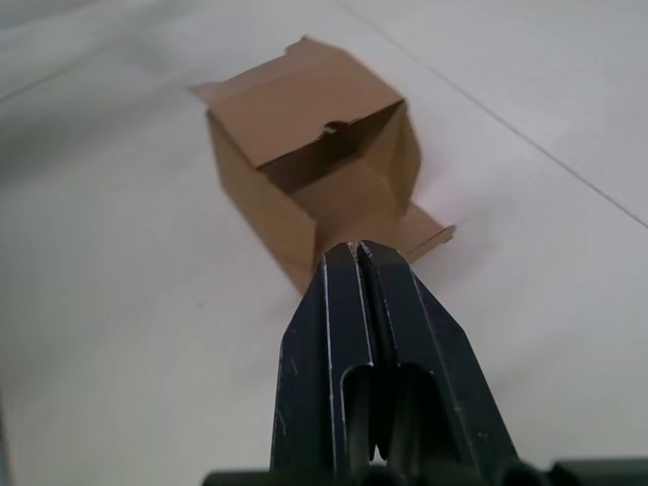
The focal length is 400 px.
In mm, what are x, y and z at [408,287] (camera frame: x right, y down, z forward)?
(16, 9, 71)

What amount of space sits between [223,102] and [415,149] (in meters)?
0.124

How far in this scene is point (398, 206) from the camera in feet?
0.923

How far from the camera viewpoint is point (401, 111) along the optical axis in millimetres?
249

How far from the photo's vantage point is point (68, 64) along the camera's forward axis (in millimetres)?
385

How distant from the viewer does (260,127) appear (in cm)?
23.4

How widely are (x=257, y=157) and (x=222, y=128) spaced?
36 mm

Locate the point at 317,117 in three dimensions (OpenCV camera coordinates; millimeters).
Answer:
(-2, -72, 238)

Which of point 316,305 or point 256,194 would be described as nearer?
point 316,305

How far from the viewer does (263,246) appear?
274mm

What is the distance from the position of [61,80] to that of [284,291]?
0.308 m

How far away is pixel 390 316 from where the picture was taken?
0.214ft

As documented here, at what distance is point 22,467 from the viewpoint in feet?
0.656

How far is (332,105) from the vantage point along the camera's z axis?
24.4cm

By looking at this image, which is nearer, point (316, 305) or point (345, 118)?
point (316, 305)

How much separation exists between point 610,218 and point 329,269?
0.302 meters

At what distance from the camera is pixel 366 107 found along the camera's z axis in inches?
9.59

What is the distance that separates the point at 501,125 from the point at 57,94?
0.399 m

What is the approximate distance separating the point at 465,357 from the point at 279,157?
0.579 feet

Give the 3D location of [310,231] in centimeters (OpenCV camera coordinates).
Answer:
(-0.6, -0.4, 21.7)
